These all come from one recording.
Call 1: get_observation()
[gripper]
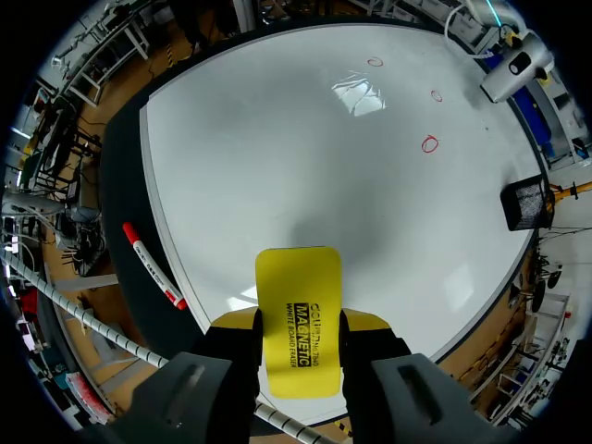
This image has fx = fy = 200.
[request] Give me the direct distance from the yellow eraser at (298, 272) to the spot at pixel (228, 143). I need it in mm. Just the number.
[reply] 172
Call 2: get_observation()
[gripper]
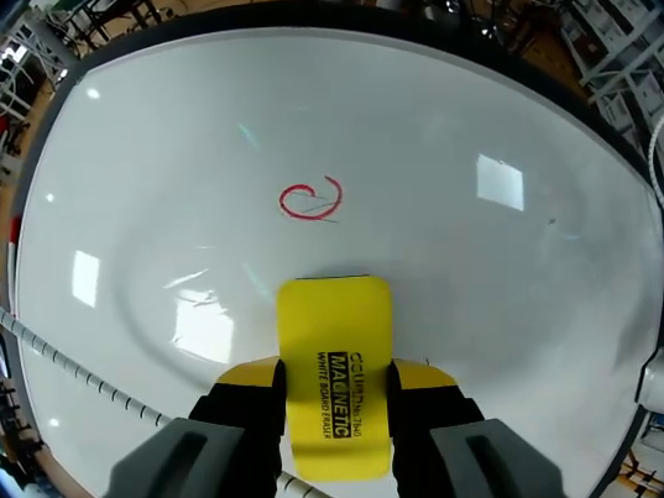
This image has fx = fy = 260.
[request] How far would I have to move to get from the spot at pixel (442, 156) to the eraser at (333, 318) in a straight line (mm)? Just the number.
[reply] 114
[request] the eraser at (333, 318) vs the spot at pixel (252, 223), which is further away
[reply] spot at pixel (252, 223)
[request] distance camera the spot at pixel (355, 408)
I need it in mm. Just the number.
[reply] 103
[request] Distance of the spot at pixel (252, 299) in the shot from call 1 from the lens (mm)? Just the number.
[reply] 184
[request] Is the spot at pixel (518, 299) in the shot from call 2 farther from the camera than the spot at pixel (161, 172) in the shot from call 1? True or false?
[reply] False.
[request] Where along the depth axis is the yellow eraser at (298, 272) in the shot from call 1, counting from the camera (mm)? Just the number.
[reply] 109
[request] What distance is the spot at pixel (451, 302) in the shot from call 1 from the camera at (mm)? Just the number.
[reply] 182
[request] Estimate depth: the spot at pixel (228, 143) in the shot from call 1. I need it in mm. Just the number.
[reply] 199
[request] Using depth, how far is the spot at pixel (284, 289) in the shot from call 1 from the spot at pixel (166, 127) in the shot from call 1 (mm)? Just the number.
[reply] 274
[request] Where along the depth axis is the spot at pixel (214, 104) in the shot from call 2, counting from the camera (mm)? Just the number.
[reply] 149
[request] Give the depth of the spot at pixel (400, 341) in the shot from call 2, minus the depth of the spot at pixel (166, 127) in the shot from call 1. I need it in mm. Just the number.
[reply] -73
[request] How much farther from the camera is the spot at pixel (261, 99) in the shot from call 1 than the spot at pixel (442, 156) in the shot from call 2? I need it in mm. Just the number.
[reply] 63
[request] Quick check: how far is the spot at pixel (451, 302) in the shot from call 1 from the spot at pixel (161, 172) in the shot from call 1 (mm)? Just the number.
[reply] 412
